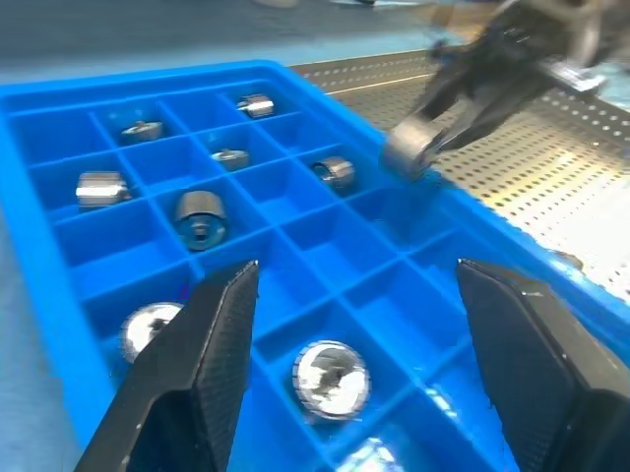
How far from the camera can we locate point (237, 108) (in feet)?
1.079

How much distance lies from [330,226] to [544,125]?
41.9cm

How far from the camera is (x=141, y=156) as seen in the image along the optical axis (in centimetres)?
25.4

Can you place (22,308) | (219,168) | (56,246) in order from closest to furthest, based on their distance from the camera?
(56,246) < (22,308) < (219,168)

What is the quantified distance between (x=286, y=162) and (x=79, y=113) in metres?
0.146

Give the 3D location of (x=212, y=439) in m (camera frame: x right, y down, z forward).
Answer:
(-0.019, 0.034, 0.065)

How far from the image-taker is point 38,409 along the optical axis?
0.166 metres

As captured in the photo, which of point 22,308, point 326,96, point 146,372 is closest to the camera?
point 146,372

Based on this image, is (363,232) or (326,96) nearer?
(363,232)

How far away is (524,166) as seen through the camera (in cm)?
42.1

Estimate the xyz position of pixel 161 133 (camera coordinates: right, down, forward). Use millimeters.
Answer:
(-119, -80, 287)

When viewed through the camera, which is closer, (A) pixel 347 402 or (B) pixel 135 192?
(A) pixel 347 402

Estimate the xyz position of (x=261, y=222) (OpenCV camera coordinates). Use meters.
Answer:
(-0.034, -0.009, 0.225)

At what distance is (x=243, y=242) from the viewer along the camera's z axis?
0.211 meters

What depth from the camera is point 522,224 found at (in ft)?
1.129

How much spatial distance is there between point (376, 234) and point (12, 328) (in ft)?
0.648

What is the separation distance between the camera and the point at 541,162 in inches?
17.17

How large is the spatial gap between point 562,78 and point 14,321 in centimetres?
30.4

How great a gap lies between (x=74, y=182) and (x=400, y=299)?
21.1 cm

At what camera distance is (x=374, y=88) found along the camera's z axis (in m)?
0.489

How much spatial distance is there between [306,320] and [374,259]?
6.7cm

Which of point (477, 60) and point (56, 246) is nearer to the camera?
point (56, 246)

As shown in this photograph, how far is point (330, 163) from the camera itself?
10.82 inches
